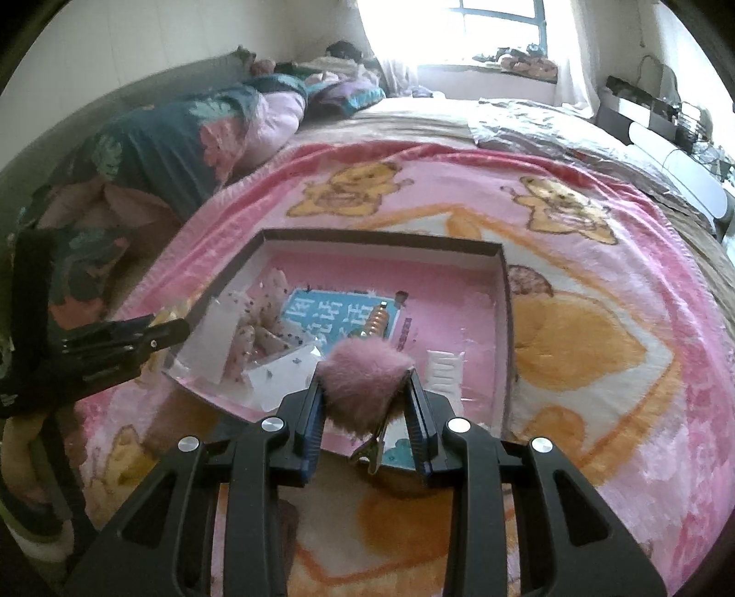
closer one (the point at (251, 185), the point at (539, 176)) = The point at (539, 176)
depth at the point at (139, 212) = 43.8 cm
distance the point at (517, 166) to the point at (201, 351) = 60.5 cm
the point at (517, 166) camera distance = 45.9 cm
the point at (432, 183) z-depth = 45.0 cm
